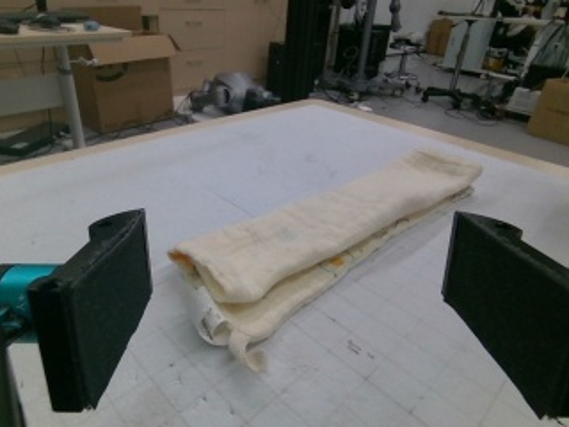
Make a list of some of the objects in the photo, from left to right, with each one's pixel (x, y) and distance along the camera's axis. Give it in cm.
cardboard box: [130, 82]; 231.6 cm
folded cream towel: [248, 278]; 22.7 cm
office chair: [404, 48]; 367.5 cm
cardboard box: [438, 34]; 369.8 cm

